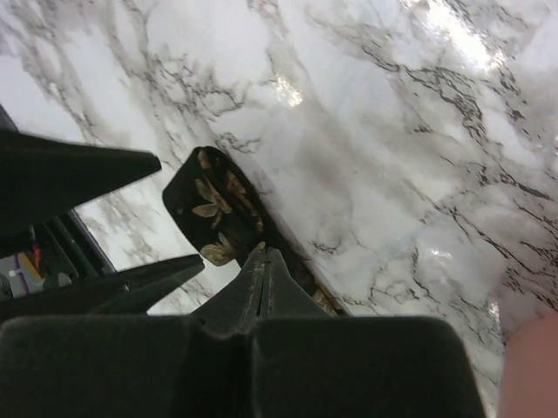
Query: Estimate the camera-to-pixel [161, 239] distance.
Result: Looks like 0.282 metres.
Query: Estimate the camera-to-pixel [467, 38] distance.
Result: Looks like 0.139 metres.
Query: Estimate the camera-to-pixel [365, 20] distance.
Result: Looks like 0.158 metres.
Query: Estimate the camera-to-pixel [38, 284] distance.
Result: Looks like 0.434 metres.
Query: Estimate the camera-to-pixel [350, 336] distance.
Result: Looks like 0.033 metres.
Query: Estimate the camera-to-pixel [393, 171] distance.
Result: Looks like 0.170 metres.
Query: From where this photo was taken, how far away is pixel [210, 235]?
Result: Around 0.198 metres.
